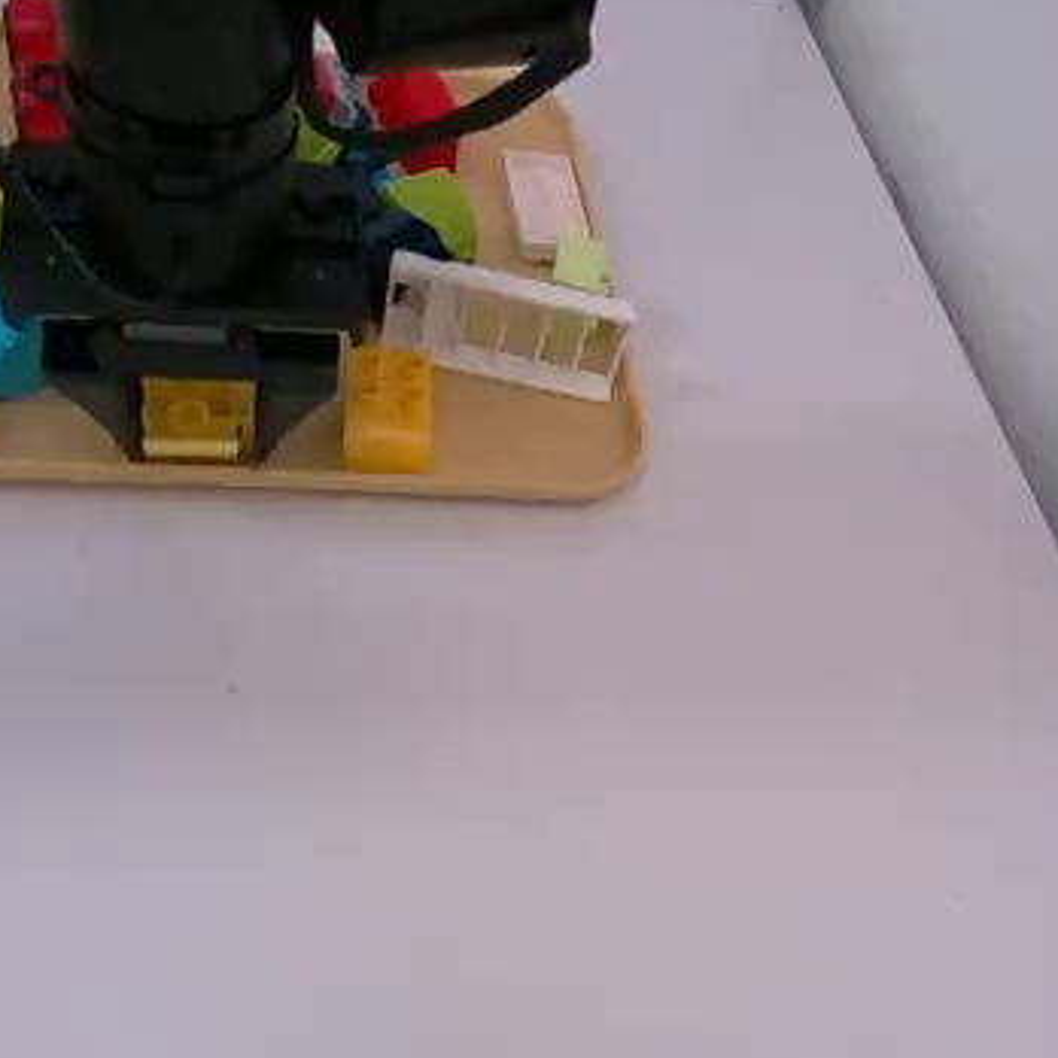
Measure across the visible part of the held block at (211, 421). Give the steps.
True span ≈ 3.8 cm
Edge pixels: (141, 421), (253, 421)
Span in pixels = 253 − 141 = 112 px
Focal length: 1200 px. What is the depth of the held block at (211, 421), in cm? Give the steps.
Depth = focal length × true span / span in pixels = 1200 × 3.8 / 112 = 40.7 cm
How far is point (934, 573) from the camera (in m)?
0.491
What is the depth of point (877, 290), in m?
0.583
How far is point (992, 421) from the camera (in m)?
0.551
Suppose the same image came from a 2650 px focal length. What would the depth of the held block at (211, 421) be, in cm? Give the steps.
Depth = focal length × true span / span in pixels = 2650 × 3.8 / 112 = 89.9 cm
